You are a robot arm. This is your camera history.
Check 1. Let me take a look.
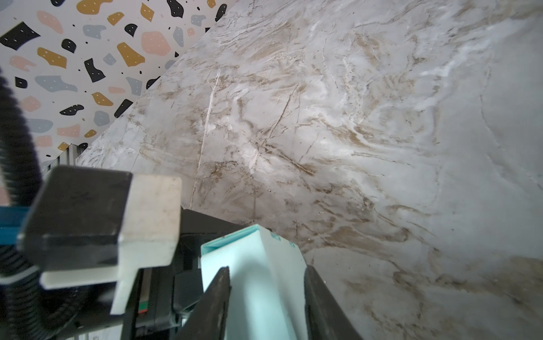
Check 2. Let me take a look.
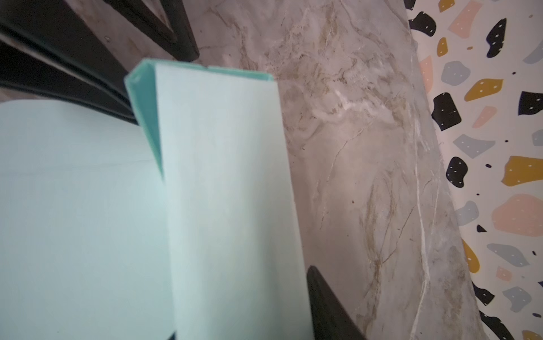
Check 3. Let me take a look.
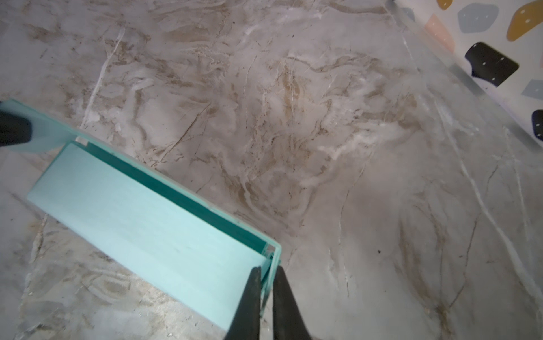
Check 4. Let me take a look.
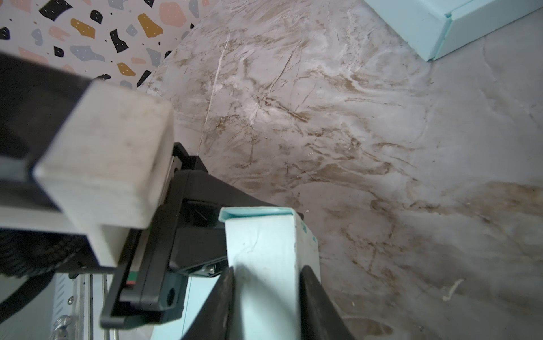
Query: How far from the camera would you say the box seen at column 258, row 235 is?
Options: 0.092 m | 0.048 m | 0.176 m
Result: 0.092 m
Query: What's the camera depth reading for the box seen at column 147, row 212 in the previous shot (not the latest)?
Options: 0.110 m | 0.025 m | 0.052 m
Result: 0.110 m
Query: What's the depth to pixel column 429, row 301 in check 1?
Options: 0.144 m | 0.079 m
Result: 0.144 m
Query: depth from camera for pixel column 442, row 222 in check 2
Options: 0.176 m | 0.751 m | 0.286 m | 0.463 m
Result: 0.286 m
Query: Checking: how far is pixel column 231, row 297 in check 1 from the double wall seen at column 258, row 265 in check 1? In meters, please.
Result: 0.021 m
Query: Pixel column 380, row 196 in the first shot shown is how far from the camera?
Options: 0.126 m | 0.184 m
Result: 0.184 m
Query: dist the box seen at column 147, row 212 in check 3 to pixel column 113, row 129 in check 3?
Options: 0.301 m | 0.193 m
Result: 0.193 m
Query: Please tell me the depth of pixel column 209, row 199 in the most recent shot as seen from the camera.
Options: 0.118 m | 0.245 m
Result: 0.118 m
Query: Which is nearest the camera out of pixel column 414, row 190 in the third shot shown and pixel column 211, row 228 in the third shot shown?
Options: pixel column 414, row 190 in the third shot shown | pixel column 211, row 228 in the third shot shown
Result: pixel column 211, row 228 in the third shot shown
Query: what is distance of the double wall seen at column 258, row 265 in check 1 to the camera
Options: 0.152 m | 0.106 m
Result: 0.106 m
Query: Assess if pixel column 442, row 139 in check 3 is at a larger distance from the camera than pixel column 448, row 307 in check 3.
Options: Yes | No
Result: Yes
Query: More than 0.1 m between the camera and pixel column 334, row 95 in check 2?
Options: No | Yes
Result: Yes
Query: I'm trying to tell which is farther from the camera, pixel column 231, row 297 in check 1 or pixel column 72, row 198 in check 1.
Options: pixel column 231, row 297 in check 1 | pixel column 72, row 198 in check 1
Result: pixel column 231, row 297 in check 1
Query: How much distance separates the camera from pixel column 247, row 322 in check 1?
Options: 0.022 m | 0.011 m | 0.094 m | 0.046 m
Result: 0.094 m
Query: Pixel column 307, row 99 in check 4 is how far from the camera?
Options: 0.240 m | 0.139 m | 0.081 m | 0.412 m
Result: 0.240 m
